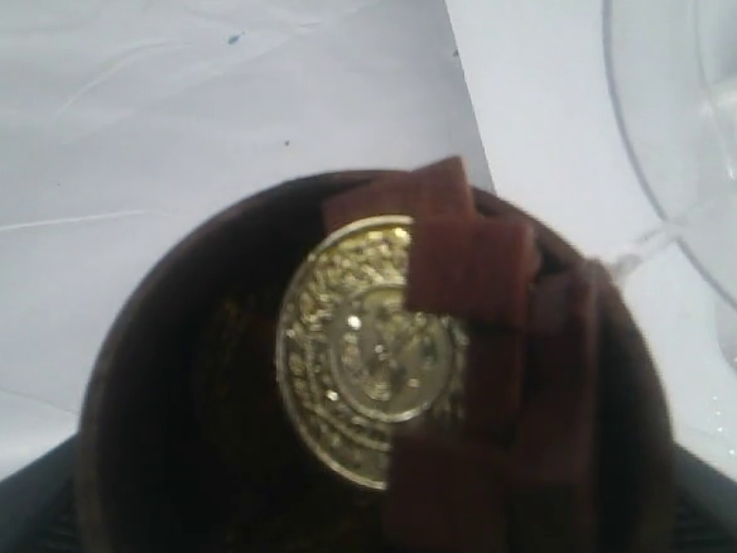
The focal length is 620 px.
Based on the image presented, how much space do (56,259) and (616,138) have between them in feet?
1.505

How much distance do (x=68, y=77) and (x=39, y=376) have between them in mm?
266

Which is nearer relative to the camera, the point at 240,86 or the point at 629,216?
the point at 629,216

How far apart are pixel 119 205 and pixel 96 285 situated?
0.077 metres

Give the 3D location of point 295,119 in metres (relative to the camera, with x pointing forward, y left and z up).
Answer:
(0.565, 0.067, 0.144)

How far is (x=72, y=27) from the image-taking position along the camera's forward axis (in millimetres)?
478

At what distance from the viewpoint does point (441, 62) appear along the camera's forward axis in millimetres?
592

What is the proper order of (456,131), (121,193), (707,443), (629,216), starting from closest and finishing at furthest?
(707,443) → (629,216) → (121,193) → (456,131)

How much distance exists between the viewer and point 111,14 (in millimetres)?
483

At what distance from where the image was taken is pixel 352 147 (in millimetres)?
595

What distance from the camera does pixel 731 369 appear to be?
1.209 feet

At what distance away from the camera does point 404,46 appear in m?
0.572

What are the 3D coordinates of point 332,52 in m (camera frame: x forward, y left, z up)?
(0.552, 0.032, 0.201)

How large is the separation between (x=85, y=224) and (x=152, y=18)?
0.181 meters

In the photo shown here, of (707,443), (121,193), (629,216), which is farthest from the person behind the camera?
(121,193)

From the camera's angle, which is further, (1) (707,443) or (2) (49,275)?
(2) (49,275)

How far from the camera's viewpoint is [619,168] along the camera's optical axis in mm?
431

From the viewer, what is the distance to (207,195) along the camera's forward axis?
0.564m

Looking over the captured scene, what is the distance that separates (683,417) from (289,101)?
1.300 feet

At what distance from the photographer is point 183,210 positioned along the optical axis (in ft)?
1.840

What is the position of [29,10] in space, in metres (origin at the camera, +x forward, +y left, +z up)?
(0.464, 0.256, 0.201)

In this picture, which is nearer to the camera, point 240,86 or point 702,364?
point 702,364
